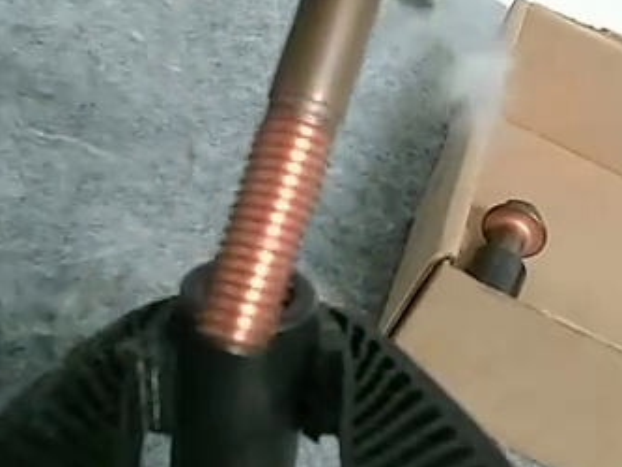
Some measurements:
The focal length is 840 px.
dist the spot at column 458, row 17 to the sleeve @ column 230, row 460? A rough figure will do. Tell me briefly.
Close to 12 in.
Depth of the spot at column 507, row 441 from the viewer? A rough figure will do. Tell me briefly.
Estimated at 9 in.
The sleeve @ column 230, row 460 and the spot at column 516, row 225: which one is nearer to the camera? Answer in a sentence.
The sleeve @ column 230, row 460 is nearer.
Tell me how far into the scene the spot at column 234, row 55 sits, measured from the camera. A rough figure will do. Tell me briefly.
Roughly 12 in.
